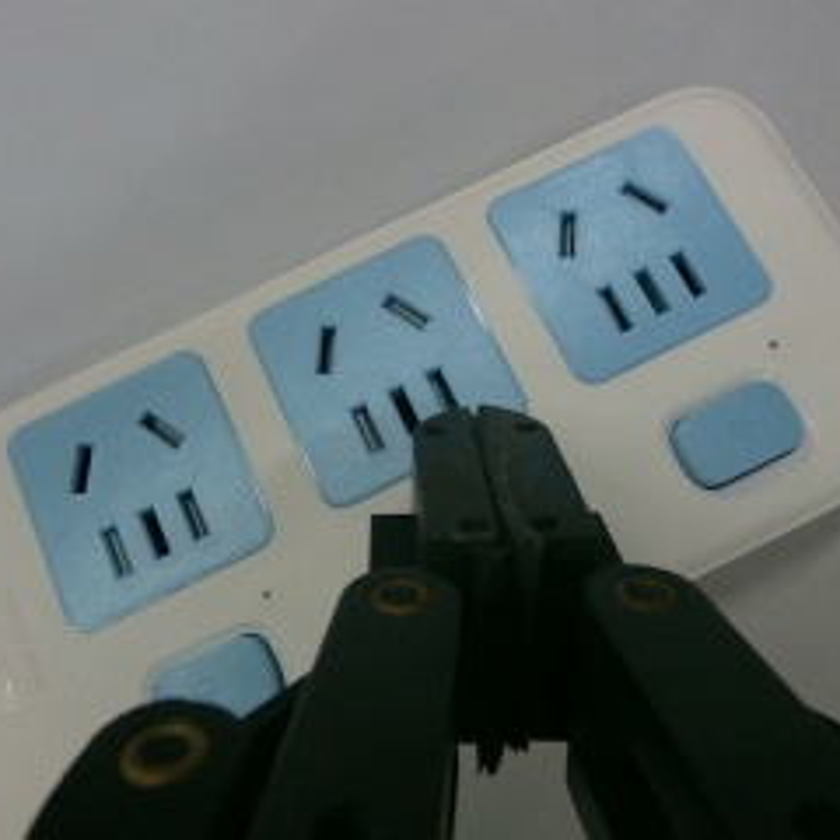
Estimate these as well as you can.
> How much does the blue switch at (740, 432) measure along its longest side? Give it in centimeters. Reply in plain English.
1.9 cm end to end.
